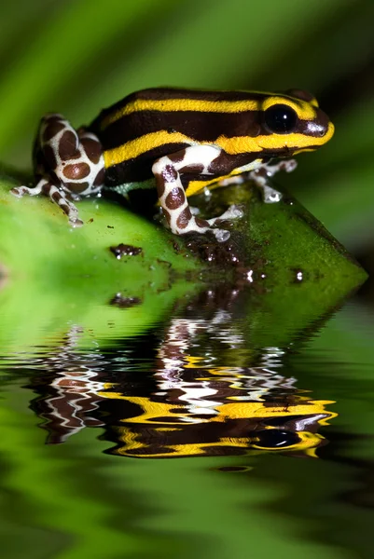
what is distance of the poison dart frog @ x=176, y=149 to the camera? 3.7 in.
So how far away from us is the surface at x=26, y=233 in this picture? 3.3 in.
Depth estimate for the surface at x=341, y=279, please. 3.6 in.
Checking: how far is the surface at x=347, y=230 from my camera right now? 3.6 in.
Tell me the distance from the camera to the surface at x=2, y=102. 4.0 in.
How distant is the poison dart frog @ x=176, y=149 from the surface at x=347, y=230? 0.5 in.
